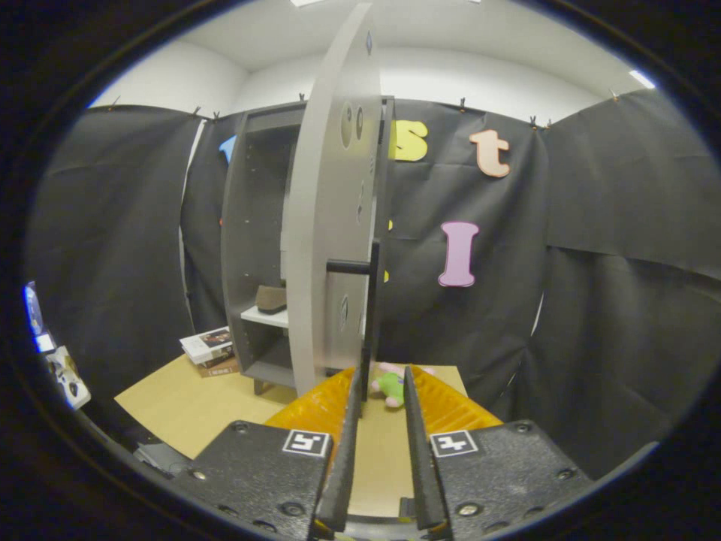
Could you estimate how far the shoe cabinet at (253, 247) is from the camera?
0.658 meters

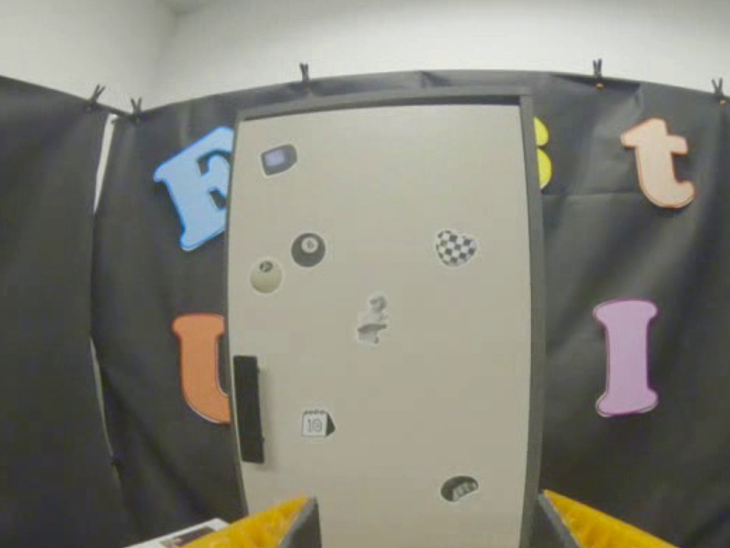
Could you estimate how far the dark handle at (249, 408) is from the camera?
0.541 meters

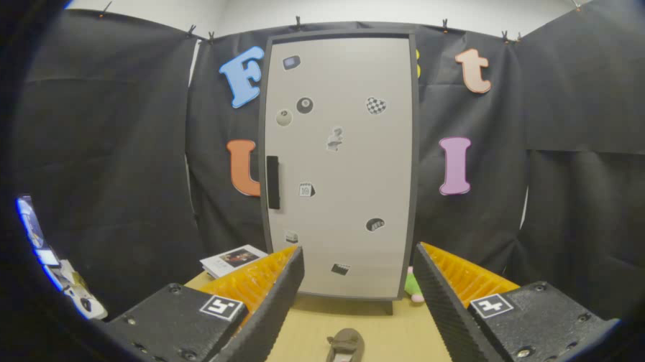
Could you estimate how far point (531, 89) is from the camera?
0.747 meters

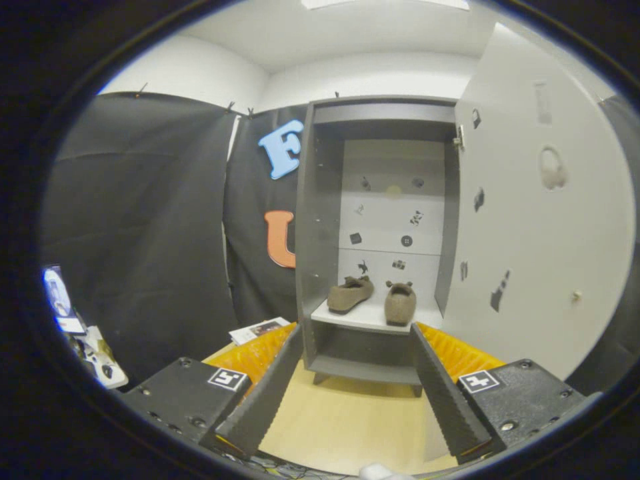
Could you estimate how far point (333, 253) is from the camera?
0.702 meters

